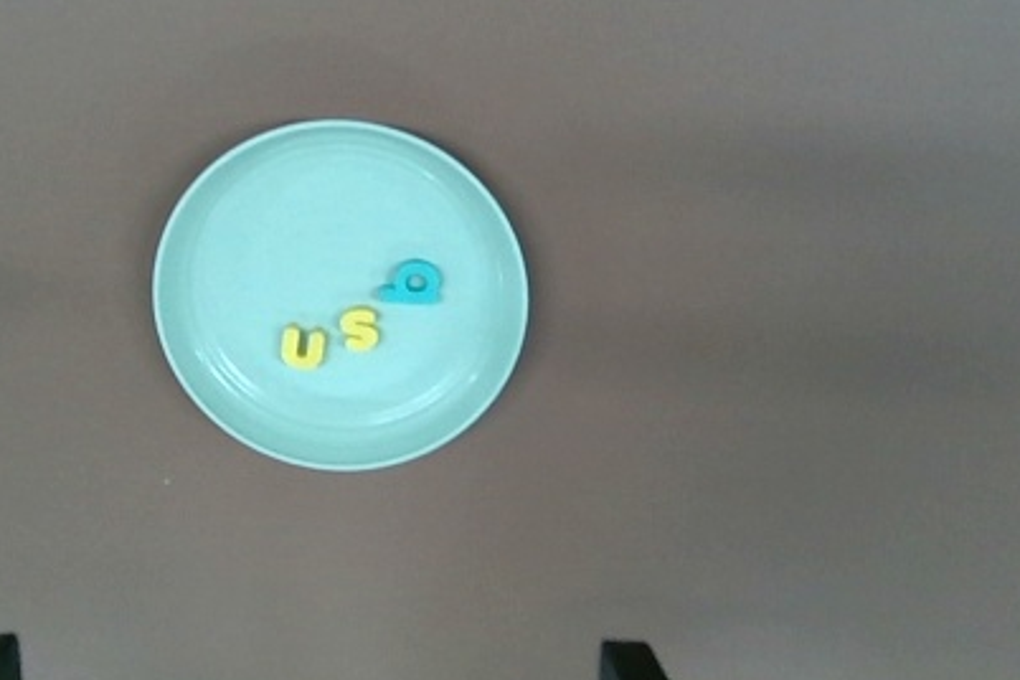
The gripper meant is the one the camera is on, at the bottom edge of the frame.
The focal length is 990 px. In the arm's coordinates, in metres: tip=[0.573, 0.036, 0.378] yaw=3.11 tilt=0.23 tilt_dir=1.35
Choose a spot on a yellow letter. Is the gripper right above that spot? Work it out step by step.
Yellow letter: pixel (359, 326)
Where the gripper would land: (386, 180)
Offset right in the image ≈ -0.015 m
Offset up in the image ≈ -0.081 m
Image right, in the arm's axes = (cos(yaw), sin(yaw)) = (cos(3.11), sin(3.11)) = (-1.000, 0.032)
Image up, in the arm's axes = (-sin(yaw), cos(yaw)) = (-0.032, -1.000)
Move = offset right · image right + offset up · image up = -0.015 · (-1.000, 0.032) + (-0.081) · (-0.032, -1.000) = (0.018, 0.081) m
New position = tip + move = (0.573, 0.036) + (0.018, 0.081) = (0.591, 0.117) m
Length of the move = √(0.018² + 0.081²) = 0.083 m
Lined up (within 0.02 m)? 0.083 ≥ 0.02, so no
